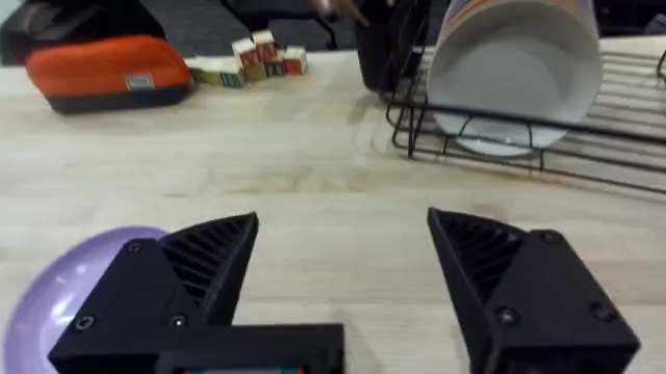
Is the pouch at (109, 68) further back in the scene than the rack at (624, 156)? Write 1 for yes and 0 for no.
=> 1
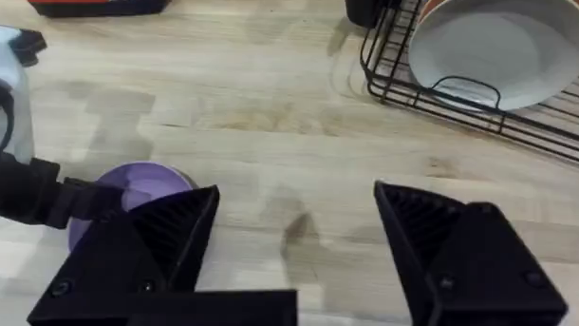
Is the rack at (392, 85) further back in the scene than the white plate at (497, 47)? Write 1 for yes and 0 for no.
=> 1
